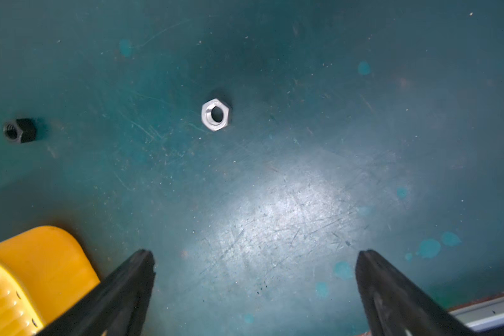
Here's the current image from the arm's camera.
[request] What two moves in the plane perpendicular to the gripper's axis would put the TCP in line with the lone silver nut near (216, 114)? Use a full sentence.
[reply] The sideways and vertical offset from the gripper's axis to the lone silver nut near (216, 114) is 2.9 cm to the left and 2.4 cm up.
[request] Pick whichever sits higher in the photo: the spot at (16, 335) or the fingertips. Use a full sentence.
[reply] The fingertips are higher in the photo.
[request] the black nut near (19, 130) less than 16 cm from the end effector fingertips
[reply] No
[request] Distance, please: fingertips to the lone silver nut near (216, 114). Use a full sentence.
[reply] The distance separating the lone silver nut near (216, 114) from the fingertips is 12.6 cm.
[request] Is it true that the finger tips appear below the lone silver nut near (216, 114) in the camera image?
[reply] Yes.
